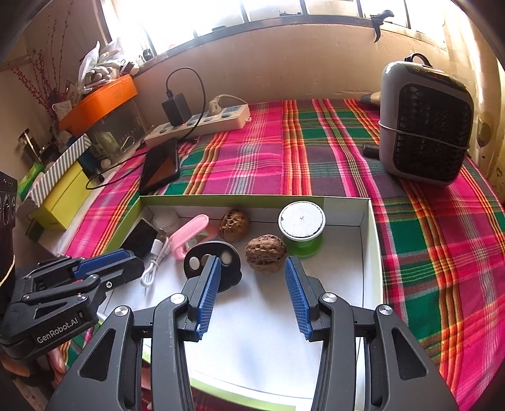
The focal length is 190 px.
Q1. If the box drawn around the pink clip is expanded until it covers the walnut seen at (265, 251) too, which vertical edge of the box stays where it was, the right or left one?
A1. Left.

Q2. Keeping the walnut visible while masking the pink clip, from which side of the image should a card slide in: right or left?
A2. Left.

